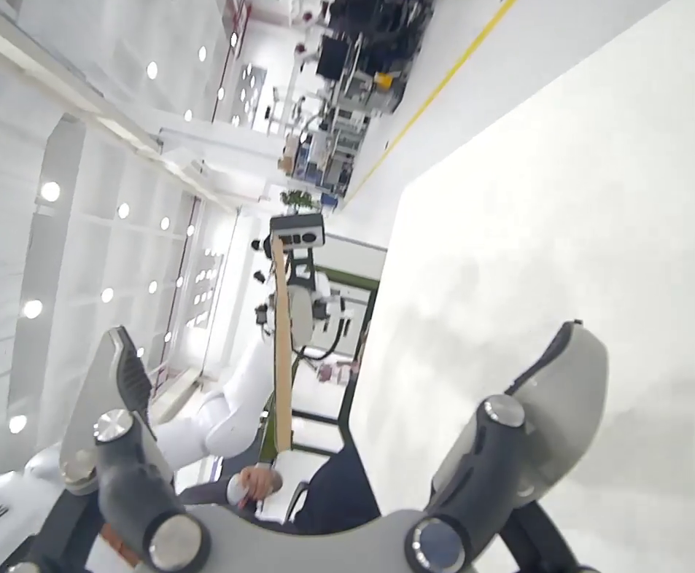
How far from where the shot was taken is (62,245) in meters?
4.59

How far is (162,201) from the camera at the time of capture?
259.78 inches

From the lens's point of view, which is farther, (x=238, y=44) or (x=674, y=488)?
(x=238, y=44)

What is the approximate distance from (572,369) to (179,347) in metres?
8.24

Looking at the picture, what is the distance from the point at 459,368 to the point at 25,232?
19.060 ft

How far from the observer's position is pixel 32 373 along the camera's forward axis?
4381mm

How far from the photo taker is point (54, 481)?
0.48 meters

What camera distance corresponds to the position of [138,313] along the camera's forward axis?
6467 mm

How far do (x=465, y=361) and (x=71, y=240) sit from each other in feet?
20.18

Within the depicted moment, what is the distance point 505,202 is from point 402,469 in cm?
39.6

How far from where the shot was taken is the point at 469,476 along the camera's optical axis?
67 millimetres

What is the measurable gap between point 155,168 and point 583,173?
7.38 m

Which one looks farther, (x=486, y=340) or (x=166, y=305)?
(x=166, y=305)

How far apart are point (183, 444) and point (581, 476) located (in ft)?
2.01

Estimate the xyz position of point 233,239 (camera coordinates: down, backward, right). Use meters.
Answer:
(-1.044, -7.391, -2.503)

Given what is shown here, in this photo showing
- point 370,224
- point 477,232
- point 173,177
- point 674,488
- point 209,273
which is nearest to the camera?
point 674,488

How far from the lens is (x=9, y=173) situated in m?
3.81

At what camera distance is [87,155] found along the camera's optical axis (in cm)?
480.0

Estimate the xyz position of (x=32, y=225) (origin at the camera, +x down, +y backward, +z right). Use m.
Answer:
(-0.845, -4.251, -4.264)

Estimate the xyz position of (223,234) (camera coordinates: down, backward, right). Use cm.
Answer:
(-115.7, -738.6, -272.8)

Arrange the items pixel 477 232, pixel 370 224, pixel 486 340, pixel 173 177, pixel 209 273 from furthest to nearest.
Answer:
pixel 209 273 > pixel 173 177 > pixel 370 224 > pixel 477 232 > pixel 486 340

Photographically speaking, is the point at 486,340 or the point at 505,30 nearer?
the point at 486,340

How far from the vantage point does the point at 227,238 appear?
7.39 metres
